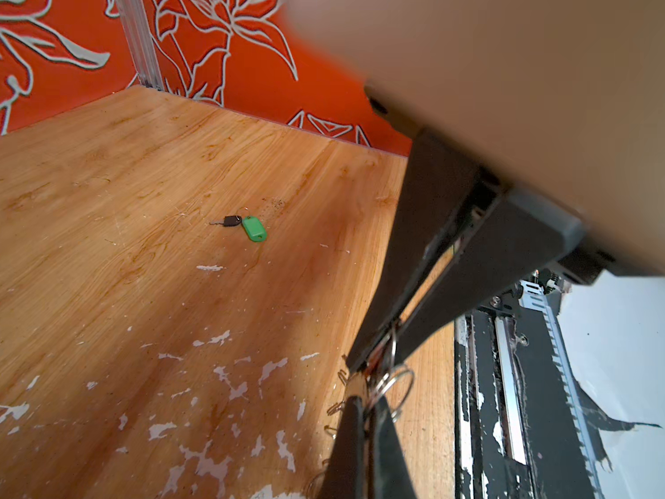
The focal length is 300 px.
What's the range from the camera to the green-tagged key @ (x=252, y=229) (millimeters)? The distance from the camera to the green-tagged key @ (x=252, y=229) is 418 millimetres.
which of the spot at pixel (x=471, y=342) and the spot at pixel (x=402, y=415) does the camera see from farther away Of the spot at pixel (x=471, y=342) and the spot at pixel (x=402, y=415), the more remote from the camera is the spot at pixel (x=471, y=342).
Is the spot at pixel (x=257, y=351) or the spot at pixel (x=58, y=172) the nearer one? In the comparison between the spot at pixel (x=257, y=351) and the spot at pixel (x=58, y=172), the closer to the camera is the spot at pixel (x=257, y=351).
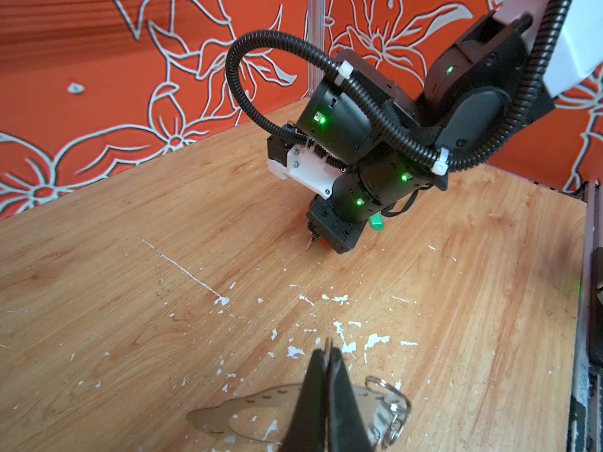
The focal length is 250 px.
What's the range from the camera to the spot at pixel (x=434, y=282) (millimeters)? The distance from the camera to the spot at pixel (x=434, y=282) is 330 millimetres.
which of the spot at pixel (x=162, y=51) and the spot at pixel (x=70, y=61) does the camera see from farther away Of the spot at pixel (x=162, y=51) and the spot at pixel (x=70, y=61), the more remote from the camera is the spot at pixel (x=162, y=51).
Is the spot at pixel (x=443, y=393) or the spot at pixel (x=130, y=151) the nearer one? In the comparison between the spot at pixel (x=443, y=393) and the spot at pixel (x=130, y=151), the closer to the camera is the spot at pixel (x=443, y=393).
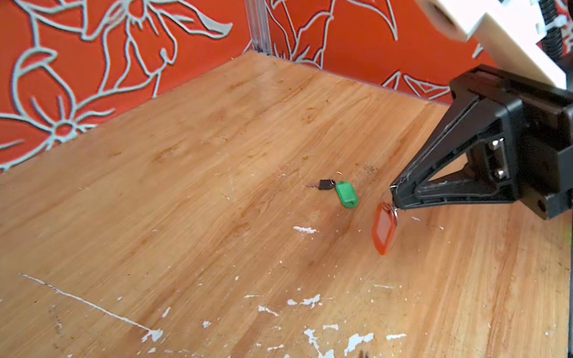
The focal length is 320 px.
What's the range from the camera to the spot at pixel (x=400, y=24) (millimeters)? The distance from the camera to the spot at pixel (x=400, y=24) is 658 millimetres.
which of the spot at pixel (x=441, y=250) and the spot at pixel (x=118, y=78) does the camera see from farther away Of the spot at pixel (x=441, y=250) and the spot at pixel (x=118, y=78), the more remote from the camera is the spot at pixel (x=118, y=78).
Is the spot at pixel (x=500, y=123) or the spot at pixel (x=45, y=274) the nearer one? In the comparison between the spot at pixel (x=500, y=123) and the spot at pixel (x=45, y=274), the closer to the camera is the spot at pixel (x=500, y=123).
